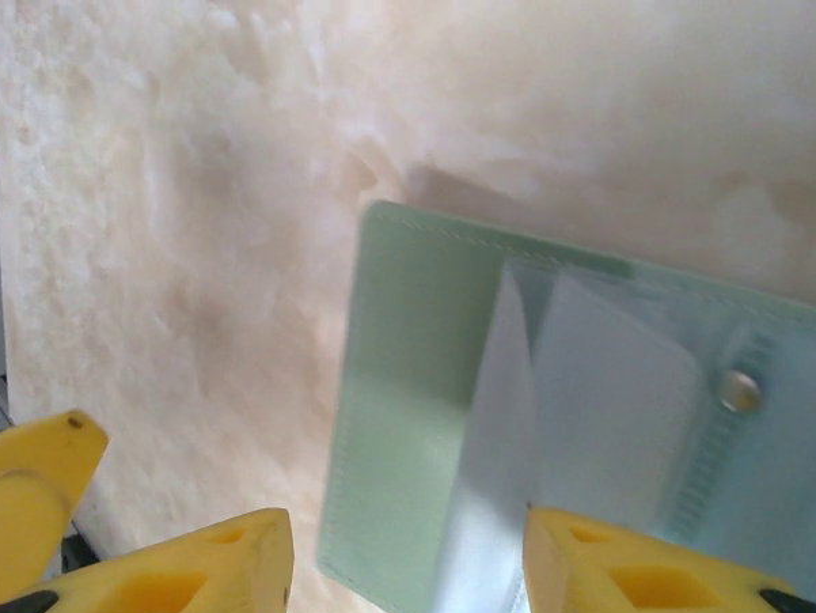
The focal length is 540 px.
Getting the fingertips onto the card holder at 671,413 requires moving 4 centimeters right, 2 centimeters up and 1 centimeter forward.
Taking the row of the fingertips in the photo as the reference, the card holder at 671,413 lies above it.
